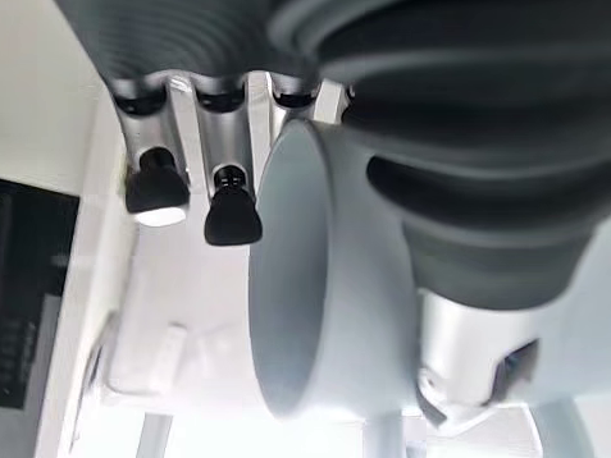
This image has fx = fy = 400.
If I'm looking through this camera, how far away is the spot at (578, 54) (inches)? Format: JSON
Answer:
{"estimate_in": 2.0}
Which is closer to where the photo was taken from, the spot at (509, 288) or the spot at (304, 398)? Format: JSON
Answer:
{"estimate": "spot at (509, 288)"}
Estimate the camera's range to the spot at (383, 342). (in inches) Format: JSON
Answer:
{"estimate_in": 3.9}
